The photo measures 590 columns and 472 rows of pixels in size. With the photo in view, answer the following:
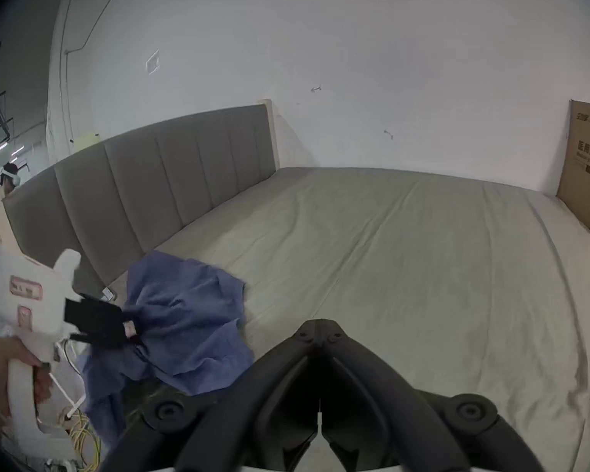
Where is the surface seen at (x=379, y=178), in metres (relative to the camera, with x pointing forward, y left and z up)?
(0.800, -0.331, 0.228)

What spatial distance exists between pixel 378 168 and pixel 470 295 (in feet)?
2.542

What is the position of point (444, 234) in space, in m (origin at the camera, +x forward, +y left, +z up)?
(0.431, -0.349, 0.002)

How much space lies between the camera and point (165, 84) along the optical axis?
123.2 cm

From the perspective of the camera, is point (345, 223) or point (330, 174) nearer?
point (345, 223)

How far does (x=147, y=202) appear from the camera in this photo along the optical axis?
1.822 feet

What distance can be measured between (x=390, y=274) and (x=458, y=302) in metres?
0.133

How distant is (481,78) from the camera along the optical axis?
49.4cm

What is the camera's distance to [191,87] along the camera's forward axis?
3.788 ft

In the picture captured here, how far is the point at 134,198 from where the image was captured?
51.4 cm

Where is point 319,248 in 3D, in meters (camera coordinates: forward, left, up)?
(0.466, -0.053, -0.027)

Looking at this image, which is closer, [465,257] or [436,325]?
[436,325]

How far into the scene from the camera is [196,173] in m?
0.700

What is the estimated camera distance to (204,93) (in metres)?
1.142

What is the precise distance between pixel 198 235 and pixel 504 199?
104.0 centimetres

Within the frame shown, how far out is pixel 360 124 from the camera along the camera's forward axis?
0.871 metres

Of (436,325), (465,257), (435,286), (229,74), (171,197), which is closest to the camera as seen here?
(436,325)

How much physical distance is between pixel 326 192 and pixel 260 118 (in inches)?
21.40

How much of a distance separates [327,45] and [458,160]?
0.787 m

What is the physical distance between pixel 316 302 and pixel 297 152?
0.933 m

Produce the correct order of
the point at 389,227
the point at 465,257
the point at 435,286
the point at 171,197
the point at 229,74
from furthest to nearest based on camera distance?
1. the point at 229,74
2. the point at 171,197
3. the point at 389,227
4. the point at 465,257
5. the point at 435,286

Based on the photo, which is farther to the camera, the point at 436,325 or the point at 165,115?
the point at 165,115

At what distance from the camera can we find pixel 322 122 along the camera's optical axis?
951 mm
